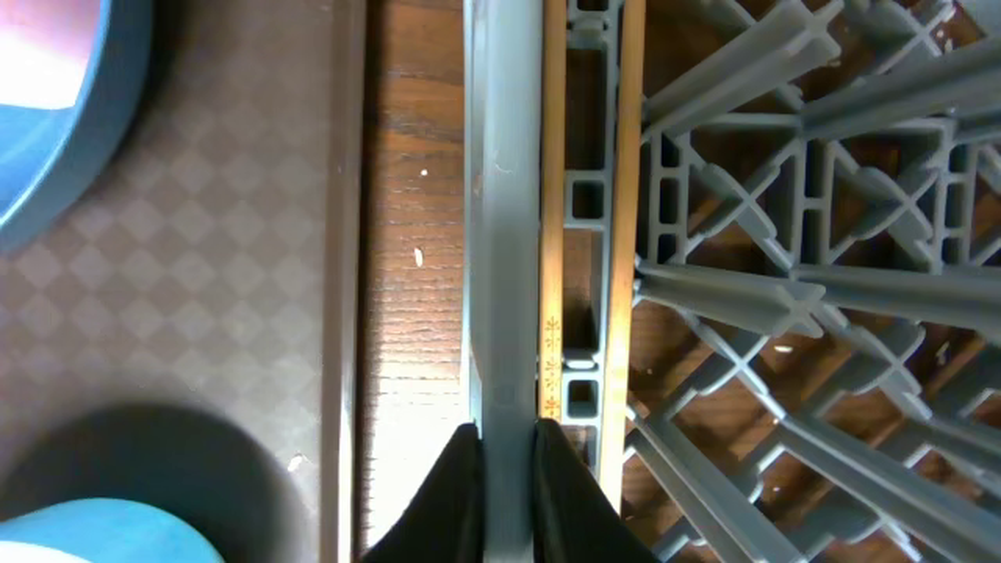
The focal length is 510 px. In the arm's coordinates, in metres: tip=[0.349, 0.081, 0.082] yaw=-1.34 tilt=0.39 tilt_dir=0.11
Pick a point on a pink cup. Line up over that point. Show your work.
Pink cup: pixel (47, 25)
Where the gripper would land: (494, 465)
Gap right in the image ≈ -0.142 m
Gap up in the image ≈ 0.113 m
Image right, in the arm's axes = (cos(yaw), sin(yaw)) = (cos(-1.34), sin(-1.34)) = (0.229, -0.973)
Image up, in the arm's axes = (-sin(yaw), cos(yaw)) = (0.973, 0.229)
Move = gap right · image right + gap up · image up = -0.142 · (0.229, -0.973) + 0.113 · (0.973, 0.229) = (0.077, 0.164) m
New position = tip + move = (0.349, 0.081) + (0.077, 0.164) = (0.426, 0.245) m
Distance to move = √(0.077² + 0.164²) = 0.181 m
Lined up to begin with (within 0.02 m)? 0.181 ≥ 0.02, so no
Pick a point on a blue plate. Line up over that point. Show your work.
Blue plate: pixel (91, 124)
Where the gripper would land: (494, 465)
Gap right in the image ≈ -0.105 m
Gap up in the image ≈ 0.074 m
Image right, in the arm's axes = (cos(yaw), sin(yaw)) = (cos(-1.34), sin(-1.34)) = (0.229, -0.973)
Image up, in the arm's axes = (-sin(yaw), cos(yaw)) = (0.973, 0.229)
Move = gap right · image right + gap up · image up = -0.105 · (0.229, -0.973) + 0.074 · (0.973, 0.229) = (0.048, 0.119) m
New position = tip + move = (0.349, 0.081) + (0.048, 0.119) = (0.397, 0.200) m
Distance to move = √(0.048² + 0.119²) = 0.128 m
Lined up to begin with (within 0.02 m)? 0.128 ≥ 0.02, so no
